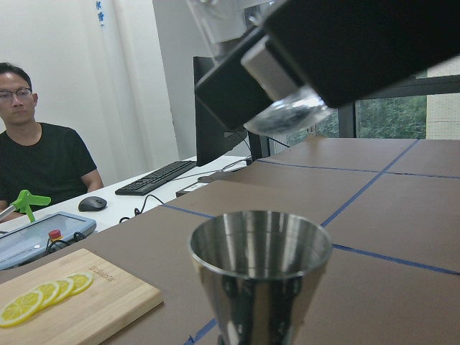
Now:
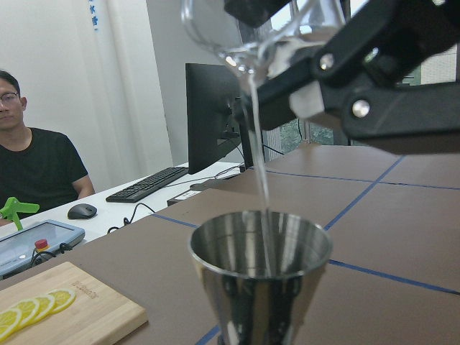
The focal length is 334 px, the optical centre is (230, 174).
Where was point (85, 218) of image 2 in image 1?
[96, 210]
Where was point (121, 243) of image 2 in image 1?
[134, 231]
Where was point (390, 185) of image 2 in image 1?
[396, 175]
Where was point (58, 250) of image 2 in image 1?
[72, 239]
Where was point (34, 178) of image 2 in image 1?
[44, 172]
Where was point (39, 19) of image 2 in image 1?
[46, 16]
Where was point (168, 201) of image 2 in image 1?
[177, 193]
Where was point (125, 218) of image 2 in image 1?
[136, 209]
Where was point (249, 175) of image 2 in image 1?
[256, 168]
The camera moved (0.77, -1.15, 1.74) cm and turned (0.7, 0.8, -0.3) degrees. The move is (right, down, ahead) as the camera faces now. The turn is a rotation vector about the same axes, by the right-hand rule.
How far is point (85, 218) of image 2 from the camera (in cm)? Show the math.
Match in image 1: (96, 210)
Lens distortion: small
Without the rotation = (96, 210) rotated by (-0.7, -0.8, 0.3) degrees = (90, 214)
Parallax in x = 90 − 85 = 5 px, too small to triangulate
Estimated depth ≈ 113.2 cm
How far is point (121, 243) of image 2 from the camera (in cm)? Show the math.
Match in image 1: (134, 231)
Lens distortion: small
Without the rotation = (134, 231) rotated by (-0.7, -0.8, 0.3) degrees = (128, 235)
Parallax in y = 235 − 243 = -8 px, too small to triangulate
Estimated depth ≈ 66.6 cm
